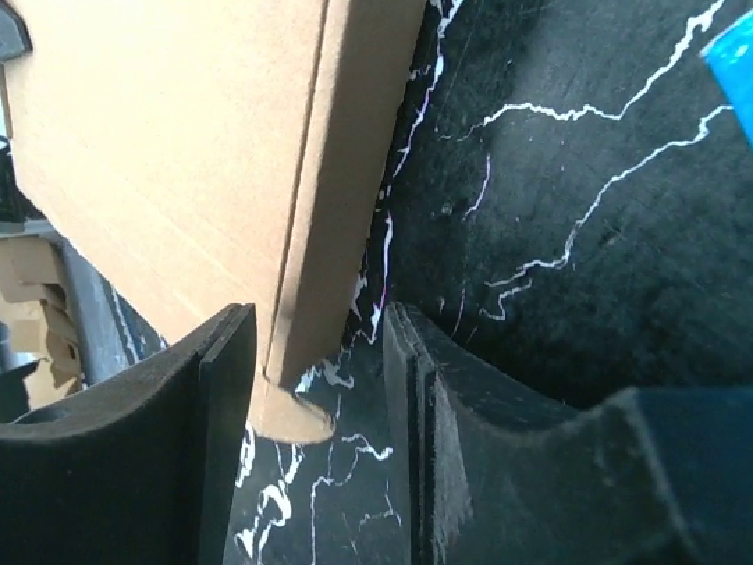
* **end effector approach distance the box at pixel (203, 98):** 5.1 centimeters
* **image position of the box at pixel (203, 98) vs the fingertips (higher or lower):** higher
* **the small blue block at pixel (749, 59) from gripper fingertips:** 11.0 centimeters
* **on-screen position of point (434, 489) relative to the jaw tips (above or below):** below
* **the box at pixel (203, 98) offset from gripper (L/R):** left: 3.1 centimeters
